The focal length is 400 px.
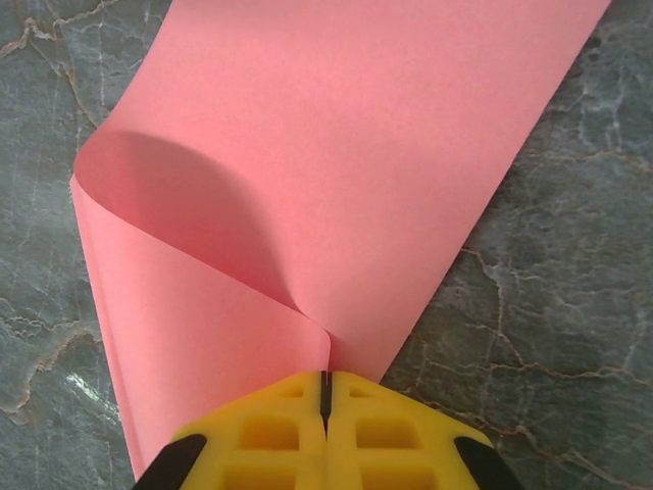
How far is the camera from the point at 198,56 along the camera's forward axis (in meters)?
0.10

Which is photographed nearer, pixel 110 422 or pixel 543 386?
pixel 543 386

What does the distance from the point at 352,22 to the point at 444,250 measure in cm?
5.3

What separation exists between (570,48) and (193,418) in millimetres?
119

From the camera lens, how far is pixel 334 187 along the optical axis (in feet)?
0.29

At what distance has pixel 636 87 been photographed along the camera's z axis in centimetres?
7.2

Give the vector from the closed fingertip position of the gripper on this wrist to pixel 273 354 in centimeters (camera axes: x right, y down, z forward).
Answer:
(-1.4, -0.8, 0.2)

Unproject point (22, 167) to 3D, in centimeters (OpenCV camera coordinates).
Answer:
(-9.8, -2.3, 12.6)

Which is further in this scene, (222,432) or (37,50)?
(37,50)

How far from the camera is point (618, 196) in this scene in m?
0.07

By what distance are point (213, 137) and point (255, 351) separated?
5.3cm

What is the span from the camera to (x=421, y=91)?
0.08 m

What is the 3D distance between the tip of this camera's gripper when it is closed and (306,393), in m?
0.02

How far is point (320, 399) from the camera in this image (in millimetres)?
76

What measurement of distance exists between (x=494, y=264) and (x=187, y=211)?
0.07 m

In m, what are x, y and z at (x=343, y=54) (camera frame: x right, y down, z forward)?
(0.003, -0.041, 0.087)

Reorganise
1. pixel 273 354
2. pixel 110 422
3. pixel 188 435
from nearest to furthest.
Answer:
pixel 188 435 < pixel 273 354 < pixel 110 422

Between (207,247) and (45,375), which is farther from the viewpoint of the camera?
(45,375)

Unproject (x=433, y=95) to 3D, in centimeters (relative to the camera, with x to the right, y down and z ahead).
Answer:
(2.1, -3.0, 8.1)

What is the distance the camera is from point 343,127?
88mm

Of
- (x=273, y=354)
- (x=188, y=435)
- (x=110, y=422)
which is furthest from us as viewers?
(x=110, y=422)

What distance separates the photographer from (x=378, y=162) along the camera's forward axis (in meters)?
0.09

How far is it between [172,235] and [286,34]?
56 mm

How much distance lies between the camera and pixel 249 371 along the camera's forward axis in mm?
97

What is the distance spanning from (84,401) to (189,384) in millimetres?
47

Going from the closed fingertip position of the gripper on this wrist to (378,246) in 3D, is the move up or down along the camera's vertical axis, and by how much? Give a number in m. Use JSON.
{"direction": "up", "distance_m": 0.034}

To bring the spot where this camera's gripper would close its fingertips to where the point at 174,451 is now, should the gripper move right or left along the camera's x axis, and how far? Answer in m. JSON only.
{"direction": "left", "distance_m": 0.024}
